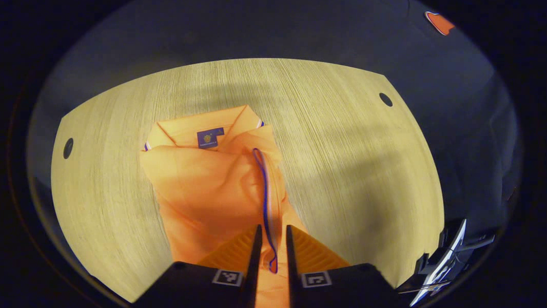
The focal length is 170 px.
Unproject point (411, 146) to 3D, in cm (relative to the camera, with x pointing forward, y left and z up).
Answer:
(34.9, -39.7, 3.2)

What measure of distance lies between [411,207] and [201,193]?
44.8 cm

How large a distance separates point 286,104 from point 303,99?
0.143 feet

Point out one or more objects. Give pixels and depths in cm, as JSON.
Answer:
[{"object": "wooden table", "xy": [357, 151], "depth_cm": 29.0}, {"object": "orange polo shirt", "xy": [203, 187], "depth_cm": 19.1}]

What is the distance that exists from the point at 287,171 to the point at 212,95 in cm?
20.6

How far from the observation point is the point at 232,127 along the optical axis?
0.24 metres

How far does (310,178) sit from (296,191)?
3.2cm

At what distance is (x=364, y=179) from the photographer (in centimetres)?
26.9

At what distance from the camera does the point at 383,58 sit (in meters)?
0.38

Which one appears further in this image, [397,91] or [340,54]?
[397,91]

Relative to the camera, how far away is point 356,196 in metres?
0.25

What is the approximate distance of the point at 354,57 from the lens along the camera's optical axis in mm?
379

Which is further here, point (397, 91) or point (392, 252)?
point (397, 91)

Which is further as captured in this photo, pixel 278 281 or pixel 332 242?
pixel 332 242

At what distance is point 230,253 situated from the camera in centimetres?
9.3

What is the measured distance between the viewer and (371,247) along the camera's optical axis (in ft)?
0.72

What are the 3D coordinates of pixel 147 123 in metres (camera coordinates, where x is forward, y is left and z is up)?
(0.229, 0.228, 0.066)

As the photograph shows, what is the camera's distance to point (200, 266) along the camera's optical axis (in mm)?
66
